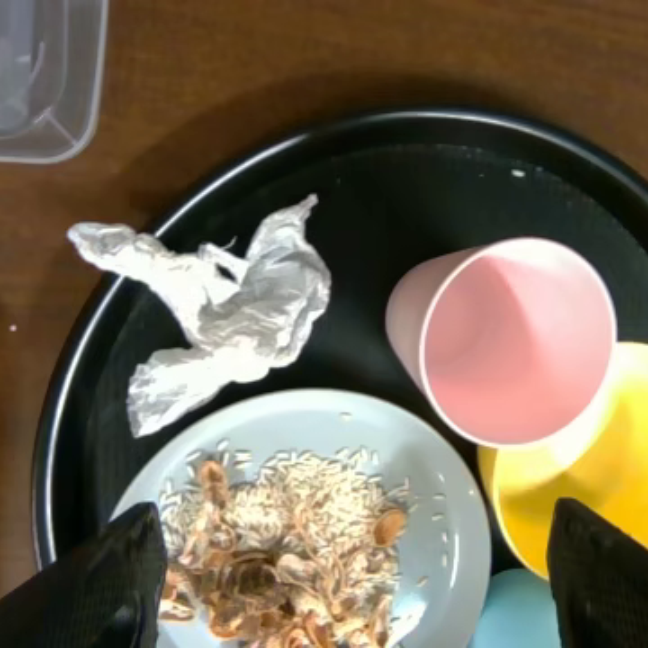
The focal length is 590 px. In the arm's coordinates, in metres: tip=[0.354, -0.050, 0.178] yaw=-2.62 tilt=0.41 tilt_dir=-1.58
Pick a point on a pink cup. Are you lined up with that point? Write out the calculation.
Pink cup: pixel (501, 315)
Spot straight below the gripper: (278, 366)
Gap right in the picture: about 0.103 m
Gap up in the picture: about 0.020 m
Picture right, in the arm's axes = (cos(yaw), sin(yaw)) = (cos(-2.62), sin(-2.62)) = (-0.867, -0.498)
Picture up, in the arm's axes = (-sin(yaw), cos(yaw)) = (0.498, -0.867)
Move = gap right * picture right + gap up * picture up = 0.103 * (-0.867, -0.498) + 0.020 * (0.498, -0.867) = (-0.079, -0.069) m
Goal = tip + move = (0.354, -0.050) + (-0.079, -0.069) = (0.275, -0.119) m
Length of the move = sqrt((-0.079)^2 + (-0.069)^2) = 0.105 m
Lined up (within 0.02 m)? 0.105 >= 0.02, so no
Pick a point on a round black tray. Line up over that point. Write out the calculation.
Round black tray: pixel (434, 180)
Spot straight below the gripper: (278, 366)
Gap right in the picture: about 0.077 m
Gap up in the picture: about 0.085 m
Picture right, in the arm's axes = (cos(yaw), sin(yaw)) = (cos(-2.62), sin(-2.62)) = (-0.867, -0.498)
Picture up, in the arm's axes = (-sin(yaw), cos(yaw)) = (0.498, -0.867)
Move = gap right * picture right + gap up * picture up = 0.077 * (-0.867, -0.498) + 0.085 * (0.498, -0.867) = (-0.024, -0.112) m
Goal = tip + move = (0.354, -0.050) + (-0.024, -0.112) = (0.330, -0.162) m
Length of the move = sqrt((-0.024)^2 + (-0.112)^2) = 0.115 m
Already lined up (within 0.02 m)? 0.115 >= 0.02, so no
